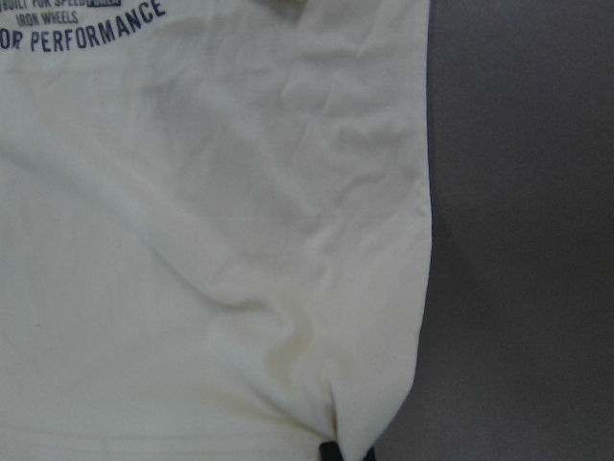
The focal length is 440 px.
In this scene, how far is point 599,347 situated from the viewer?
7.89 inches

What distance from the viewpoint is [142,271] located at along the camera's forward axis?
227mm

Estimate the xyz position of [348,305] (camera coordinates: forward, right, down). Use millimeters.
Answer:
(213, 19, 37)

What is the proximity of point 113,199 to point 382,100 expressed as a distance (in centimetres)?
14.3

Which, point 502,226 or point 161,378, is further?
point 161,378

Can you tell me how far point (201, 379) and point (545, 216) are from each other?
0.594 feet

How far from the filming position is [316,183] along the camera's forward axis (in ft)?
0.70

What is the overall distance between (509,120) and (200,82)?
0.15 m

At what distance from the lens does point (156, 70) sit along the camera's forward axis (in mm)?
222

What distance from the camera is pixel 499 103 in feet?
0.66

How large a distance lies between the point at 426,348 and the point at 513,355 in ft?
0.13

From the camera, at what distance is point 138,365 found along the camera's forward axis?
0.23m

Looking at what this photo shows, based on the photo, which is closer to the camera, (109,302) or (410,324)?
(410,324)

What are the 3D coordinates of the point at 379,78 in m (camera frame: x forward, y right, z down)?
(0.206, 0.033, -0.070)

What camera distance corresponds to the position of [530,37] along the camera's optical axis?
7.71 inches

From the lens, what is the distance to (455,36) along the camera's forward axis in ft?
0.66

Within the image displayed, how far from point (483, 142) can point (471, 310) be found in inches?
3.07

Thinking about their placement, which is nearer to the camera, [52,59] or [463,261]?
[463,261]

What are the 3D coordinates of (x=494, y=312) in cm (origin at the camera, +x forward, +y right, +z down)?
(20.7, 8.7, 3.9)

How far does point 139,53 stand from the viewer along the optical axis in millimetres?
223

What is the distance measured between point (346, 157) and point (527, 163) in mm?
81
